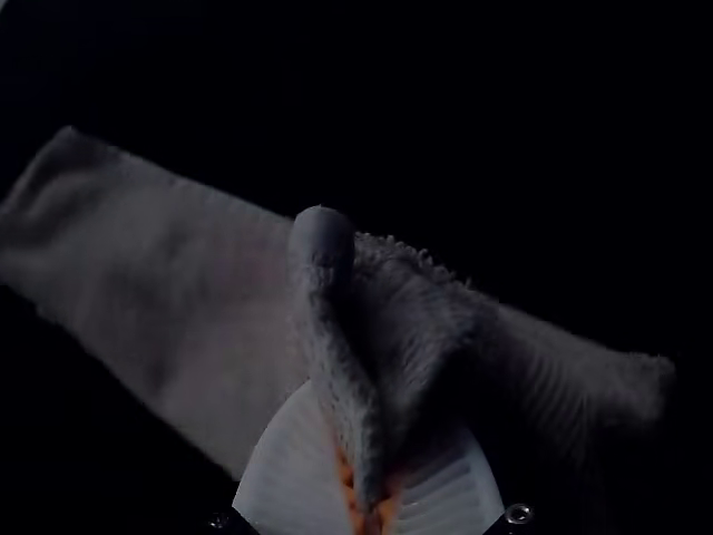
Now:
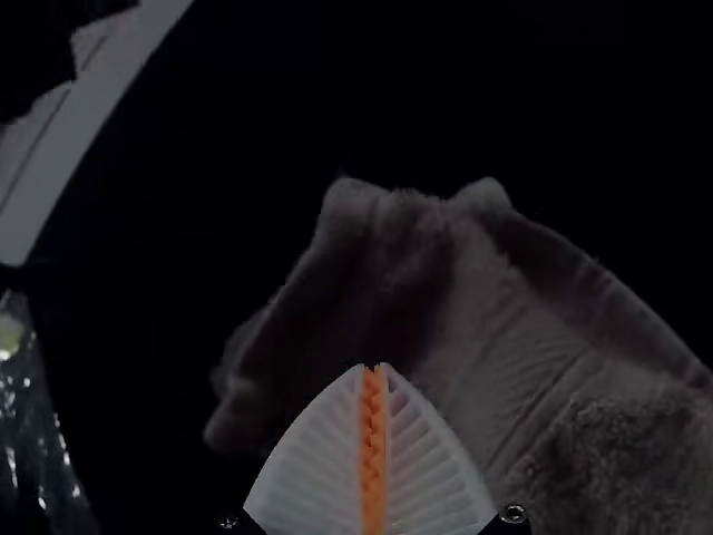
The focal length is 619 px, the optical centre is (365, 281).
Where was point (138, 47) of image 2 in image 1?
out of view
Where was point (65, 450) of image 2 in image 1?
out of view
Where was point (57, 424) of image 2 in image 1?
out of view
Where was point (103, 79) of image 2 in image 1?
out of view
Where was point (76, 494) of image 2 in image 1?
out of view
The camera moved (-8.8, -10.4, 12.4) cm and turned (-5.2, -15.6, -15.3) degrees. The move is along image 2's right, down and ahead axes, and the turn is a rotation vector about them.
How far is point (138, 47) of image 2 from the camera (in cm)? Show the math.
In image 1: out of view, so can't triangulate
Estimated depth ≈ 53.7 cm
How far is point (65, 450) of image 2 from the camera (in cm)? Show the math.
In image 1: out of view, so can't triangulate
Estimated depth ≈ 35.2 cm
